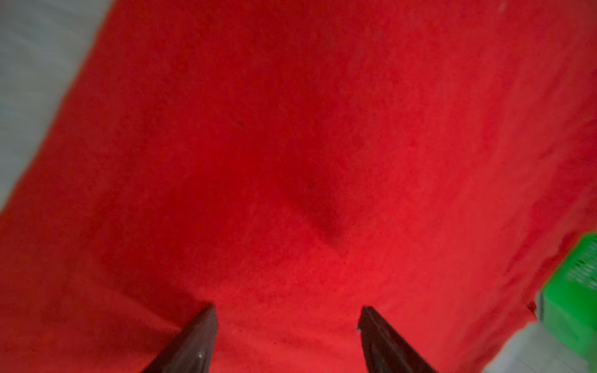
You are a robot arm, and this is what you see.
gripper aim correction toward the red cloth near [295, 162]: 3 millimetres right and 59 millimetres up.
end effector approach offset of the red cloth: 25 millimetres.
